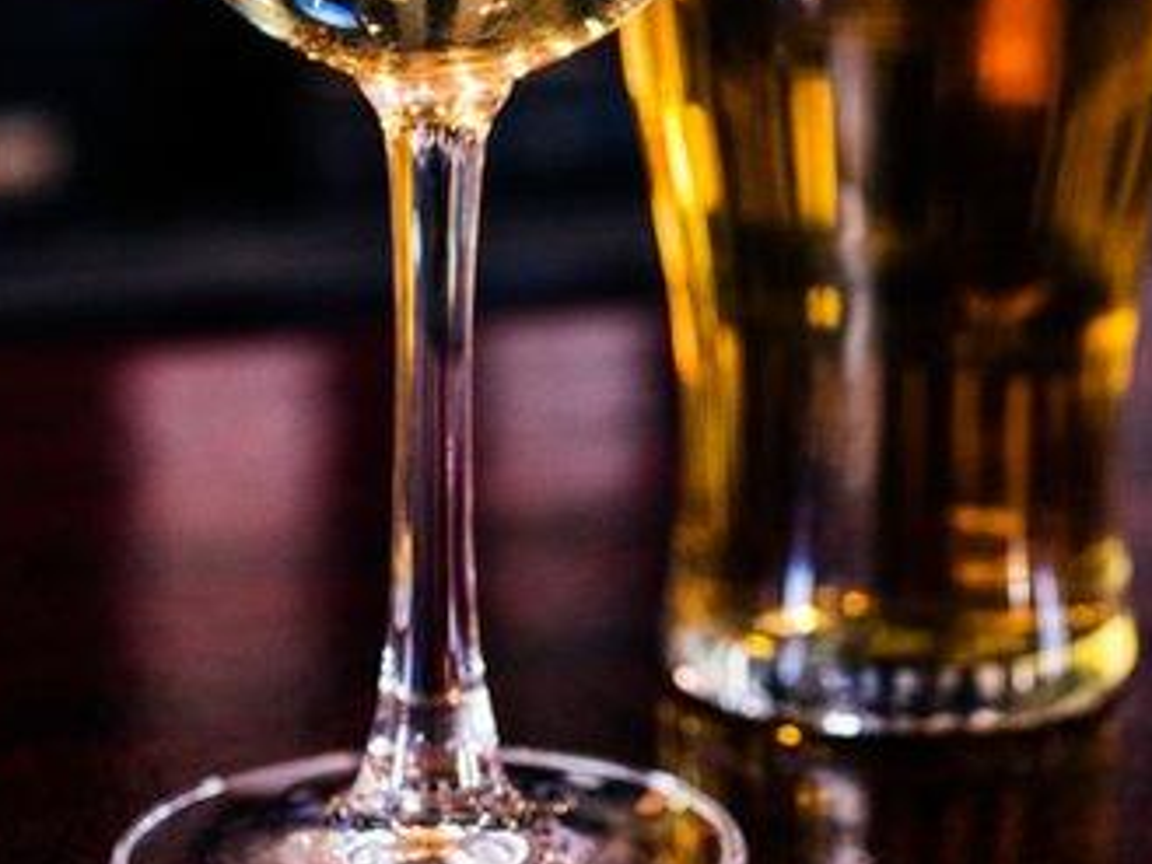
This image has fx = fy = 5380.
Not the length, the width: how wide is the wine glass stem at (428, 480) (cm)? 0.9
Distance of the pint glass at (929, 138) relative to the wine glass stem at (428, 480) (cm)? 9.1
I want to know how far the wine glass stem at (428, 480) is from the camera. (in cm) 62.0
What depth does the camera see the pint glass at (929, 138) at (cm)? 68.0
